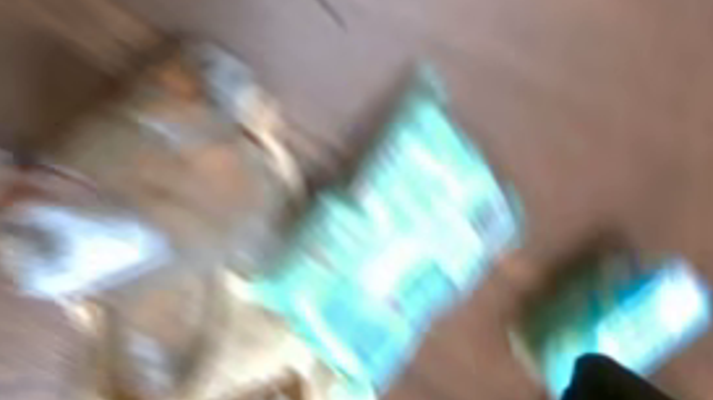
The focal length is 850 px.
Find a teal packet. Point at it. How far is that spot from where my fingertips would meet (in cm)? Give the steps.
Where the fingertips would meet: at (259, 394), depth ≈ 9.5 cm
Teal packet: at (400, 239), depth ≈ 37.0 cm
Ahead = object depth - fingertip depth = 37.0 - 9.5 = 27.5 cm
Right of the fingertips ≈ 5.9 cm
Down from the fingertips ≈ 2.9 cm
Total distance = √(ahead² + right² + down²) = √(27.5² + 5.9² + 2.9²) = 28.3 cm
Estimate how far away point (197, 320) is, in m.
0.369
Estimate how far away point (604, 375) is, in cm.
8.7
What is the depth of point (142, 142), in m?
0.366
